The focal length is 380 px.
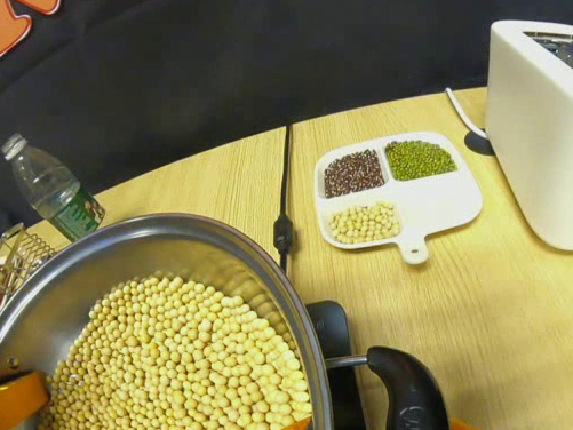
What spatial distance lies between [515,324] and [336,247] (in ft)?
0.561

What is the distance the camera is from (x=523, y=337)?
0.214 metres

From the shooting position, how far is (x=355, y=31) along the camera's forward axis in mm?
486

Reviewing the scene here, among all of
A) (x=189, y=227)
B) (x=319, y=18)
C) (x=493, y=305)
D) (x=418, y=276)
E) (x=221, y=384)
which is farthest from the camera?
(x=319, y=18)

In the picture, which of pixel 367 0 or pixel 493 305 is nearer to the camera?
pixel 493 305

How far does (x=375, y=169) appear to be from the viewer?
379 mm

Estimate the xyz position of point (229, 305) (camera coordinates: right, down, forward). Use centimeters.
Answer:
(-3.4, 5.7, 20.2)

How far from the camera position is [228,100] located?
1.914 ft

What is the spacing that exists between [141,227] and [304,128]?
361 mm

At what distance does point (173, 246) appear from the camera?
0.209 m

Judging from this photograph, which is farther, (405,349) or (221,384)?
(405,349)

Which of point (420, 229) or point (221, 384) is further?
point (420, 229)

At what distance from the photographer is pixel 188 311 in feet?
0.686

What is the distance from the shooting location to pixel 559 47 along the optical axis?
23.1 cm

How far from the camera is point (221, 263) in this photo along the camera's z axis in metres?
0.193

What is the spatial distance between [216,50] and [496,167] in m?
0.441

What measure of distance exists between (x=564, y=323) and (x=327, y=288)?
0.659 feet

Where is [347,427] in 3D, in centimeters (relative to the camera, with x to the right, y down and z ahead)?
(2.9, 13.4, 17.2)

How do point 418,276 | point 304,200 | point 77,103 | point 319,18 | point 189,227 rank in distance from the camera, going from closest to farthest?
point 189,227 < point 418,276 < point 304,200 < point 319,18 < point 77,103

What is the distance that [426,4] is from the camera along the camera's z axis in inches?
17.17

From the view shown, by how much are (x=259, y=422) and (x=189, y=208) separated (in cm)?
36.6

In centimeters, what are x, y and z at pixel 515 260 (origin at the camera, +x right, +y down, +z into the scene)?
(19.1, 3.9, 26.2)

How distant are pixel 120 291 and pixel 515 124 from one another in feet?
1.178
